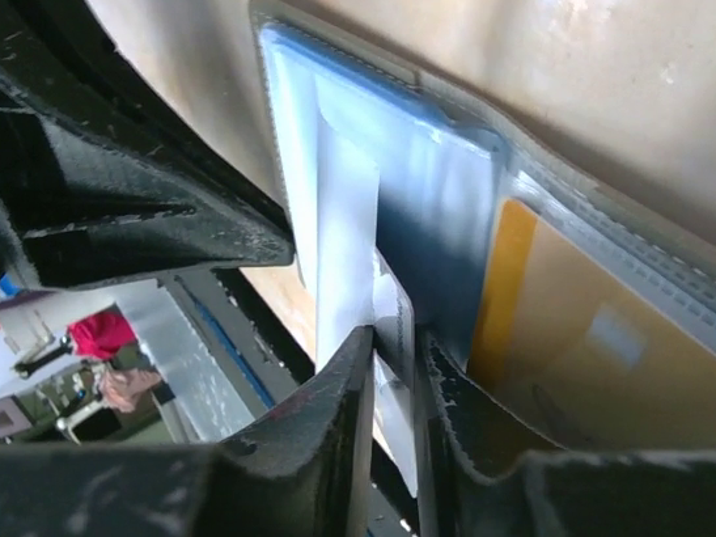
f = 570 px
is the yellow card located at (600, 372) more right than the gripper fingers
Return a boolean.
true
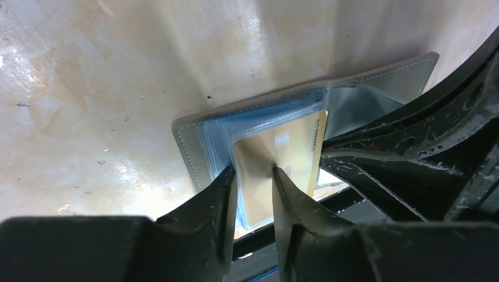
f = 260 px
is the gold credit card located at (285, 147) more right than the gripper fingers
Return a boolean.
true
